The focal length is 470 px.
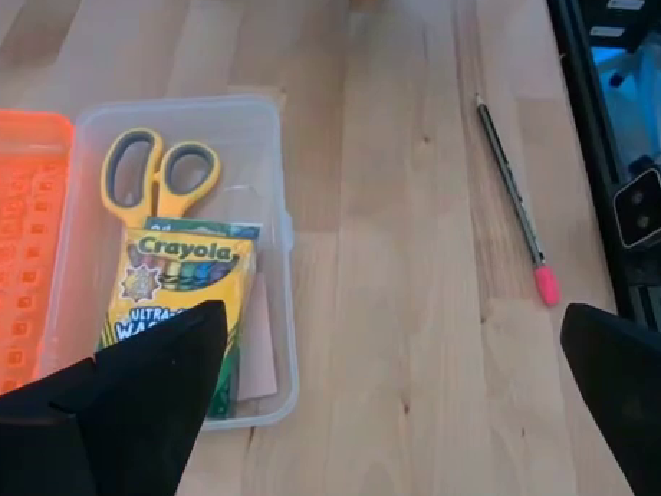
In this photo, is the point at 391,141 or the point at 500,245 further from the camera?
the point at 391,141

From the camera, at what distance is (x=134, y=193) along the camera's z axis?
0.319 meters

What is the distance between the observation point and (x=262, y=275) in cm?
30.5

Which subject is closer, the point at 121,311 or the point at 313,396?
the point at 121,311

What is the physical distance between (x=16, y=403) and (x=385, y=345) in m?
0.243

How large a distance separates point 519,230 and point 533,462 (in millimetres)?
153

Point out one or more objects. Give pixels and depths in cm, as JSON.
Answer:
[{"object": "green-and-yellow crayon box", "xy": [181, 296], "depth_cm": 25.4}]

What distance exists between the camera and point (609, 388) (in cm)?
8.7

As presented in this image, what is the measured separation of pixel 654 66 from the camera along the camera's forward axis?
1.314 metres

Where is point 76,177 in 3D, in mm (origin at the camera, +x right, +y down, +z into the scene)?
(-164, -46, 307)

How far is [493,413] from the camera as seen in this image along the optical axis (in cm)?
27.4

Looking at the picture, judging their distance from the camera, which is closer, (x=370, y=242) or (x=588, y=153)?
(x=370, y=242)

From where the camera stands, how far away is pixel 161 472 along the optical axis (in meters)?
0.084

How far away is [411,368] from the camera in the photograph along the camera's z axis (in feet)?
0.934

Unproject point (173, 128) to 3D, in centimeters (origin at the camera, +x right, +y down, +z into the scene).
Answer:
(-11.2, -8.5, 33.6)

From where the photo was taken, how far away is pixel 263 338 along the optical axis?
0.284 m

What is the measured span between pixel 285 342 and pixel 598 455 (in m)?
0.198

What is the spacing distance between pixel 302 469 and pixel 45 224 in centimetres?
23.1
